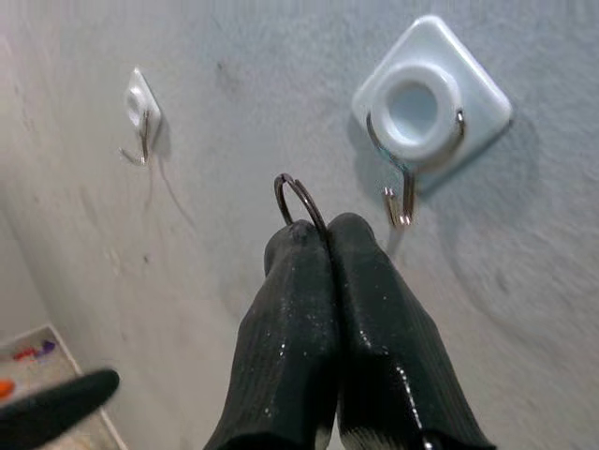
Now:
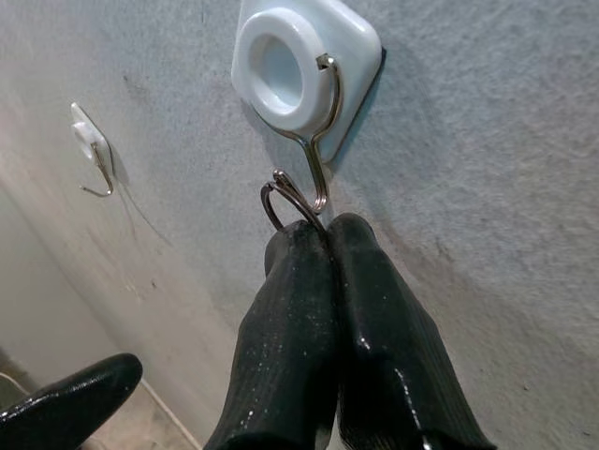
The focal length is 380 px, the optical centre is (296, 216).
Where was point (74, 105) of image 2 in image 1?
[137, 72]
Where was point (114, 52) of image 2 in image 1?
[218, 41]
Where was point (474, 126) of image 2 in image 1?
[566, 193]
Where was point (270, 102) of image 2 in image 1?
[392, 132]
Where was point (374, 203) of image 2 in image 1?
[451, 232]
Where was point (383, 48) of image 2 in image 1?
[510, 119]
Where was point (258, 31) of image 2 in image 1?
[410, 76]
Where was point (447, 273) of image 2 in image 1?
[497, 301]
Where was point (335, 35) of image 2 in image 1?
[477, 98]
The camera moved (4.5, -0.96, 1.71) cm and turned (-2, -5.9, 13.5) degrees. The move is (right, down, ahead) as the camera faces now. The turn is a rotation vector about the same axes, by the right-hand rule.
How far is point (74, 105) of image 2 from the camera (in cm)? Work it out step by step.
In image 1: (137, 72)
Lens distortion: small
Corrected for the turn = (137, 72) rotated by (2, 5.9, -13.5) degrees = (150, 99)
Parallax in x = 150 − 74 = 76 px
Pixels from centre = 150 − 296 = -146 px
Depth = (focal length × move right − pixels from centre × move ahead) ÷ parallax = (380 × 4.5 − (-146) × 1.71) ÷ 76 = (1710 − (-249.66)) ÷ 76 = 1959.66 ÷ 76 = 25.8 cm
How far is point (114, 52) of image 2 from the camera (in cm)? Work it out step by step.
In image 1: (218, 41)
Lens distortion: small
Corrected for the turn = (218, 41) rotated by (2, 5.9, -13.5) degrees = (217, 47)
Parallax in x = 217 − 114 = 103 px
Pixels from centre = 217 − 296 = -79 px
Depth = (focal length × move right − pixels from centre × move ahead) ÷ parallax = (380 × 4.5 − (-79) × 1.71) ÷ 103 = (1710 − (-135.09)) ÷ 103 = 1845.09 ÷ 103 = 17.9 cm
